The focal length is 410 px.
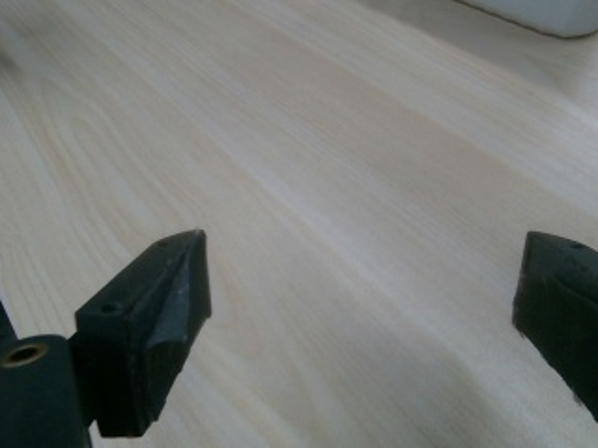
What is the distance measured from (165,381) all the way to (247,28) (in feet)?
0.76

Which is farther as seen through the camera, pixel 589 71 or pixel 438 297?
pixel 589 71

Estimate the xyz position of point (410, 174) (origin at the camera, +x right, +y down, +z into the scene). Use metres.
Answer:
(0.049, -0.022, 0.175)

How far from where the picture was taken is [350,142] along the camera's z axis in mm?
189

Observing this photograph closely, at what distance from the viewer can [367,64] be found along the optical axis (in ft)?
0.71

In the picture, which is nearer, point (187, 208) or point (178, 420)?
point (178, 420)

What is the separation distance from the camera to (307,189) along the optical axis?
0.18 meters

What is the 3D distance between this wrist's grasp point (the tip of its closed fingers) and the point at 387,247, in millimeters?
50

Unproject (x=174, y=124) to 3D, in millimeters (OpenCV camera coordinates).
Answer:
(-64, -52, 214)

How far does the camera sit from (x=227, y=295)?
0.516 feet

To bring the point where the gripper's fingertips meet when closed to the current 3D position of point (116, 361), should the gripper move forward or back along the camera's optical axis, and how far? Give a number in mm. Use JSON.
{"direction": "back", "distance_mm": 45}

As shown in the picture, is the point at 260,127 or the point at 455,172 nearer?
the point at 455,172

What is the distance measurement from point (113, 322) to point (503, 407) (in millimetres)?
117

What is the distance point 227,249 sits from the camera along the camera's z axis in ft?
0.55

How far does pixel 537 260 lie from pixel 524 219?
0.257 feet

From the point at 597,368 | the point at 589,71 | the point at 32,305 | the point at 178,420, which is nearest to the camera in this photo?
the point at 597,368

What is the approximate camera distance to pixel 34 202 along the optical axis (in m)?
0.20

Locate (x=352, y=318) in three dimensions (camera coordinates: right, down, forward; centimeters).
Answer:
(1.9, 3.4, 14.5)

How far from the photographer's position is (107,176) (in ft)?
0.66

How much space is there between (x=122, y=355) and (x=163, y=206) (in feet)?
0.42

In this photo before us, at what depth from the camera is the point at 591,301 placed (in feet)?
0.23

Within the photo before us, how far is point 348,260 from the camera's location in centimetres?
15.7

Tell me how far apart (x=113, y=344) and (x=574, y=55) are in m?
0.24

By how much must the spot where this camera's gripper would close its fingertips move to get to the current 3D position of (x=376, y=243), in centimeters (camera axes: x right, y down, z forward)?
(1.5, 0.1, 4.8)

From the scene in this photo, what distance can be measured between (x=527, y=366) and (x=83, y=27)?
1.050 feet

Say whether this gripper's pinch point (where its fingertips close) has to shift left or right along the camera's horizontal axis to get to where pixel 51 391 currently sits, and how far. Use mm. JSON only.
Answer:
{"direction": "left", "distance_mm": 49}

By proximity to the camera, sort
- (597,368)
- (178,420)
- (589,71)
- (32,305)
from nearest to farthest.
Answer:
(597,368), (178,420), (32,305), (589,71)
